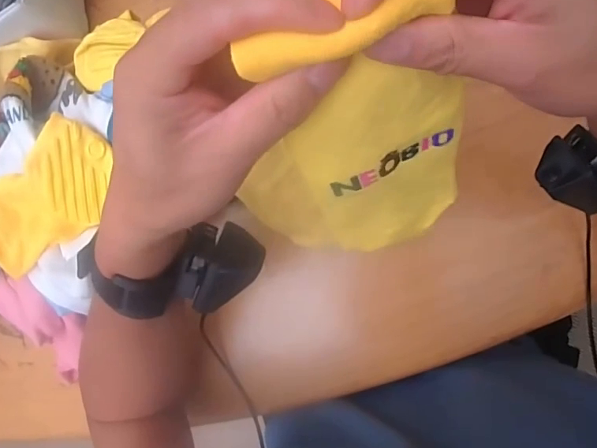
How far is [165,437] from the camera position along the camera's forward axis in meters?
0.338

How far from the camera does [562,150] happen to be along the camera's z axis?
0.770 ft

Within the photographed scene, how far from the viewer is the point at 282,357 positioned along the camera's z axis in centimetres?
41.9

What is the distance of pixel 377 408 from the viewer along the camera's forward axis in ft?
1.227

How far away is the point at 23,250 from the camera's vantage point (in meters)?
0.355

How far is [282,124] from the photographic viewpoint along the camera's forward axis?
0.167 m

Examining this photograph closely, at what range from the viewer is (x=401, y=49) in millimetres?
155

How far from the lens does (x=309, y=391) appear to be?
16.66 inches

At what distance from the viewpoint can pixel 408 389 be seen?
396mm
